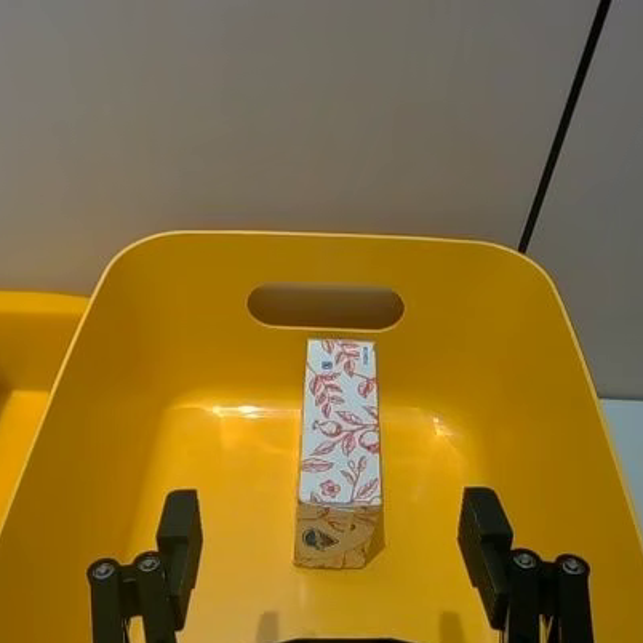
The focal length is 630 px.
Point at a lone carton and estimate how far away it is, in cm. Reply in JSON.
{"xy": [341, 447], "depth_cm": 28.3}
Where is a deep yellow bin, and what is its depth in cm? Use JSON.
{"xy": [482, 352], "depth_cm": 33.1}
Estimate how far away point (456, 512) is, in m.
0.336
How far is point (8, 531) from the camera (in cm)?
20.2
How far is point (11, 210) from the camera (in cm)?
31.1
